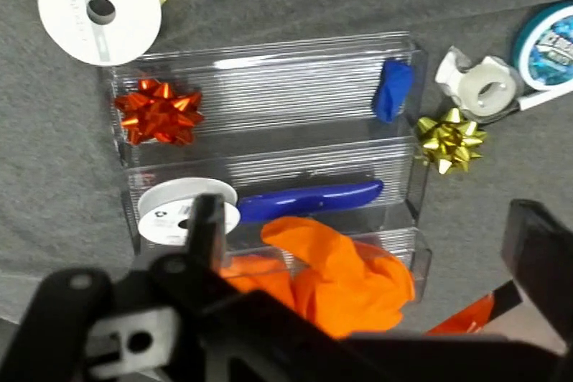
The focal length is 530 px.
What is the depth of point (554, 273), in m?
0.135
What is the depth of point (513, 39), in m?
0.452
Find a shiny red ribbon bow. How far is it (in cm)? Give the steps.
Location: (159, 111)
Opposite edges: (120, 112), (199, 112)
Size in pixels = 199 - 120 = 79 px
Real size ≈ 6.3 cm
Distance = focal length * real size / size in pixels = 530 * 6.3 / 79 = 42.3 cm
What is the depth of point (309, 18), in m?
0.414
